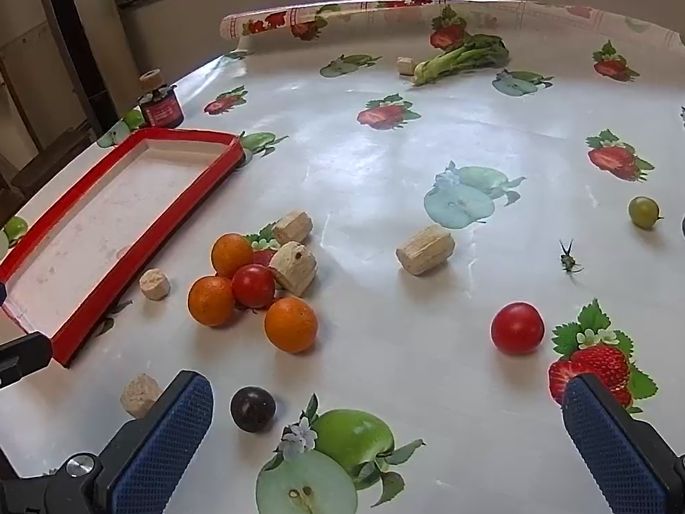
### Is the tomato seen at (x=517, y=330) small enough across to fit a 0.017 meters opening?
no

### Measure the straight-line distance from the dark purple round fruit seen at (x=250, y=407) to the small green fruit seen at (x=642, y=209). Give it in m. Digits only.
0.330

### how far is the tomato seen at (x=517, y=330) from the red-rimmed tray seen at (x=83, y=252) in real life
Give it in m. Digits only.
0.429

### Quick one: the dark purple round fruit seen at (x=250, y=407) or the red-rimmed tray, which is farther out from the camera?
red-rimmed tray

